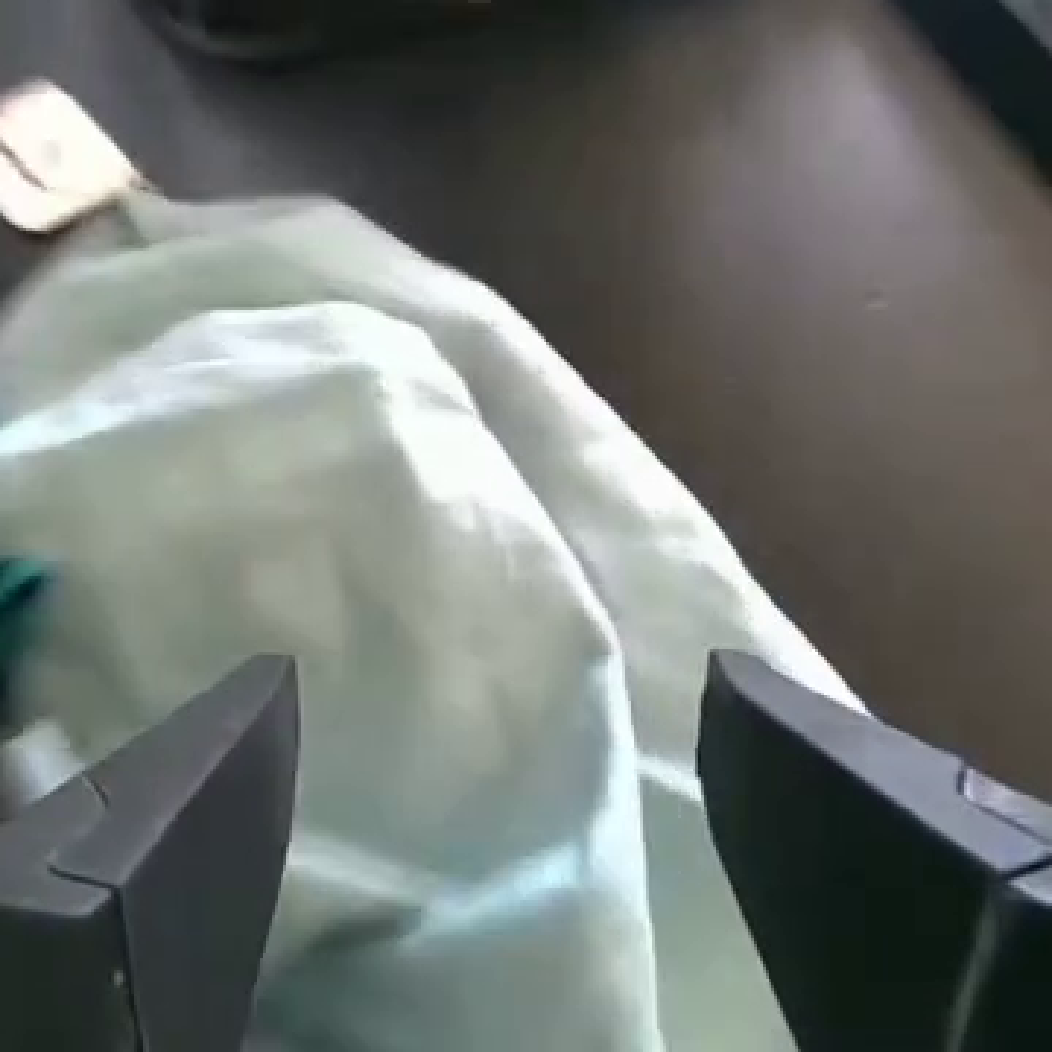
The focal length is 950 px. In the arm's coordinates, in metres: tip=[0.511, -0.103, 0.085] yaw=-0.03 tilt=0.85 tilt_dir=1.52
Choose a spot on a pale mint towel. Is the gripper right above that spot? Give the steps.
Pale mint towel: at (372, 556)
Where the gripper would land: (477, 776)
Offset right in the image ~ -0.017 m
Offset up in the image ~ 0.033 m
Image right, in the arm's axes = (cos(yaw), sin(yaw)) = (cos(-0.03), sin(-0.03)) = (1.000, -0.030)
Image up, in the arm's axes = (-sin(yaw), cos(yaw)) = (0.030, 1.000)
Move = offset right * image right + offset up * image up = -0.017 * (1.000, -0.030) + 0.033 * (0.030, 1.000) = (-0.016, 0.034) m
New position = tip + move = (0.511, -0.103) + (-0.016, 0.034) = (0.495, -0.069) m
Length of the move = sqrt((-0.016)**2 + 0.034**2) = 0.038 m
Lined up (within 0.02 m)? 0.038 >= 0.02, so no
